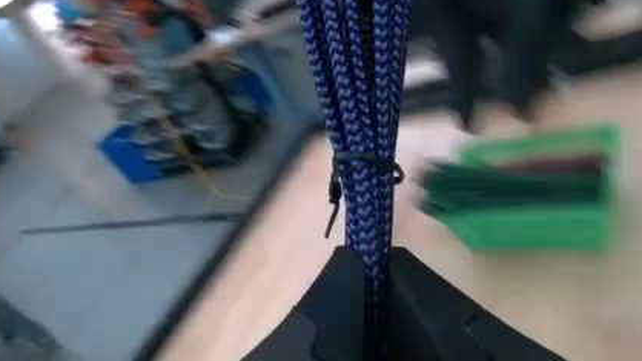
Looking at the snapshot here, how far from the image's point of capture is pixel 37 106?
531.2 centimetres

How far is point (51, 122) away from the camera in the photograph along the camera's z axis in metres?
5.335

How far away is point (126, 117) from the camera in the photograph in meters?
3.561

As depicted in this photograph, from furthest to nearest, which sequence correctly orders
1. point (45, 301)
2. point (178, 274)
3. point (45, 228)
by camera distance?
point (45, 228)
point (45, 301)
point (178, 274)

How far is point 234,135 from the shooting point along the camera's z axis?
3385 mm

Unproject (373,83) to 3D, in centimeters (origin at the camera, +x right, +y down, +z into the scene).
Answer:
(1.0, -1.9, 9.8)

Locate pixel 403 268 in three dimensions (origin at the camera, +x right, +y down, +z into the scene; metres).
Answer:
(0.015, 0.016, 0.092)

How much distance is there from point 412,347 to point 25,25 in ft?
19.260

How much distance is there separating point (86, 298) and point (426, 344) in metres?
3.181

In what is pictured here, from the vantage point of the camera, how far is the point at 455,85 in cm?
22.8

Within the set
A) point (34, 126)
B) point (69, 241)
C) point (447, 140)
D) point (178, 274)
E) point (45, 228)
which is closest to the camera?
point (447, 140)

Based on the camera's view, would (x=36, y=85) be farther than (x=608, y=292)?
Yes

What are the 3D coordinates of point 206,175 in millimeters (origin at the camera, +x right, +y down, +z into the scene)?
(-790, -32, 3463)

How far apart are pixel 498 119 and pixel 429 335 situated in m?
0.627

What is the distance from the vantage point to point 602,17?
2.305 ft

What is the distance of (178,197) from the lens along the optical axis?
3.406 m

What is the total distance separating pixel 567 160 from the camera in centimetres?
43.5

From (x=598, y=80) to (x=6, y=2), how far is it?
5.594m

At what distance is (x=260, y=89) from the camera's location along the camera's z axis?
364.6cm

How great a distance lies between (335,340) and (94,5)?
3.359m

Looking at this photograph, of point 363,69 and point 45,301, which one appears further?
point 45,301

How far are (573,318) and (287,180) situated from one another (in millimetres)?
512

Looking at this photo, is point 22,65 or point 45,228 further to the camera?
point 22,65
